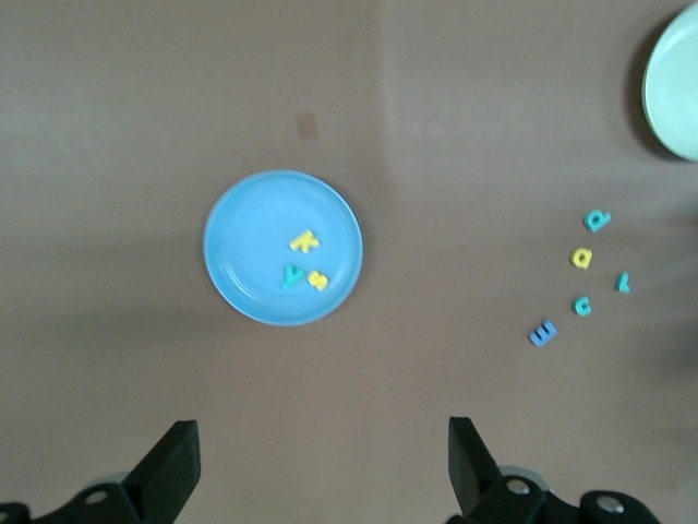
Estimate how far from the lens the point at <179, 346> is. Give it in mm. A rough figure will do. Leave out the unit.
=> 574
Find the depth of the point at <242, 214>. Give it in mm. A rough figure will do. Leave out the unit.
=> 535
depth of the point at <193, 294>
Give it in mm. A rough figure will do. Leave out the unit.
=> 561
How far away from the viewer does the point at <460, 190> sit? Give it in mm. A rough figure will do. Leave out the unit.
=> 563
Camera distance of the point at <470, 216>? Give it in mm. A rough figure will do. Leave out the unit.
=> 572
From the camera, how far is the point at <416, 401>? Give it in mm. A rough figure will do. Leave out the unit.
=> 624
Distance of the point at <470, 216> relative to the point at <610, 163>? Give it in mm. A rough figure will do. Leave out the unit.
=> 206
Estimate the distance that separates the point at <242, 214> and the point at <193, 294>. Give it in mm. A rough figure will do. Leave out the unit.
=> 128
